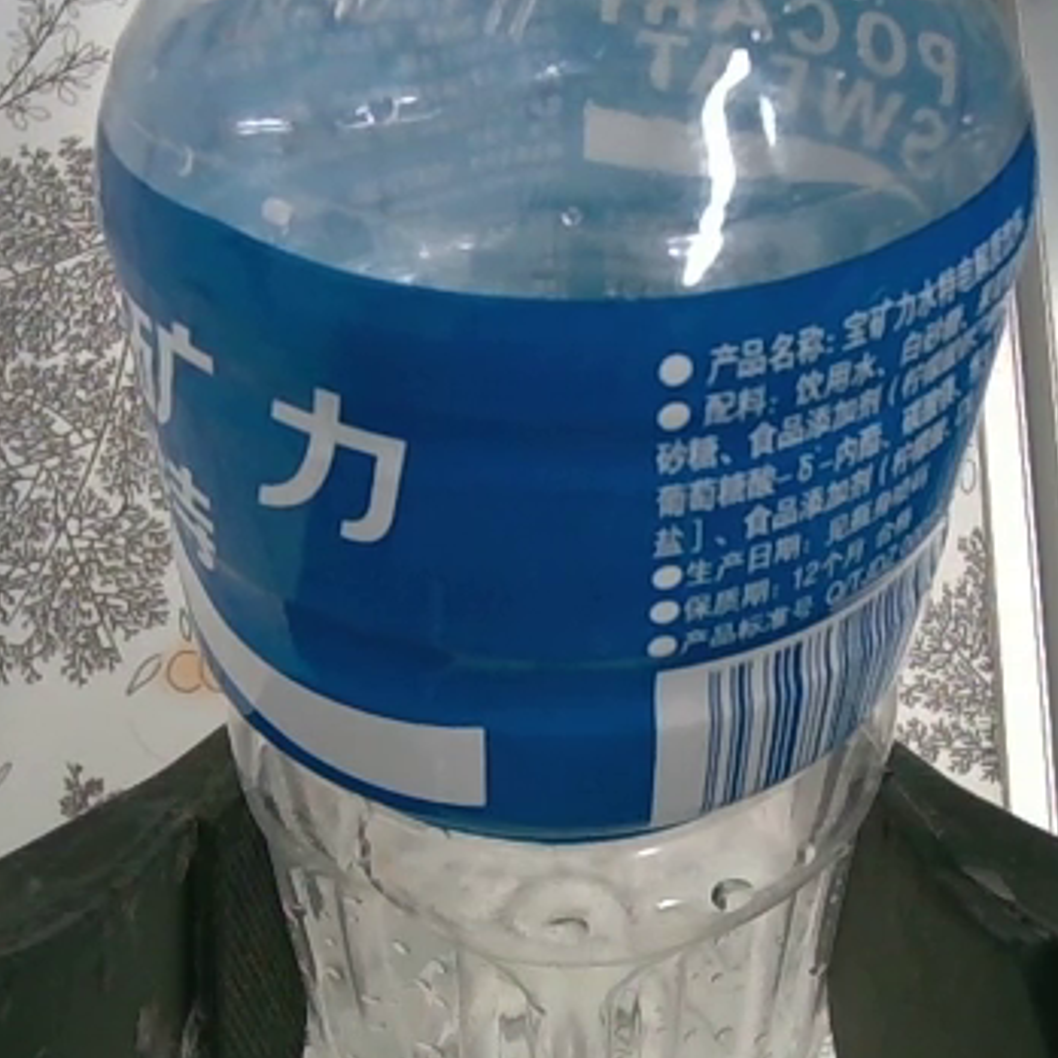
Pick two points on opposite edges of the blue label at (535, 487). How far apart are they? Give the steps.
Physical size ≈ 5.2 cm
Opposite edges: (168, 487), (950, 487)
Apparent size = 950 − 168 = 782 px
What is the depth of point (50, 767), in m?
0.23
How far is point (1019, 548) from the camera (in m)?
0.26
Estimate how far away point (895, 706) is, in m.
0.25
